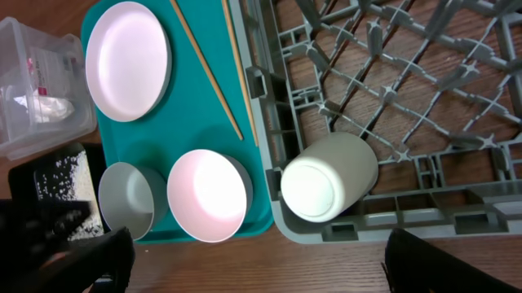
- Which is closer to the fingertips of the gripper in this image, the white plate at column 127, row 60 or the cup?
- The cup
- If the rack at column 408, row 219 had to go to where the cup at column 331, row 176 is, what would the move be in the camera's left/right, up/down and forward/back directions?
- 6.7 cm left, then 3.7 cm up, then 1.4 cm back
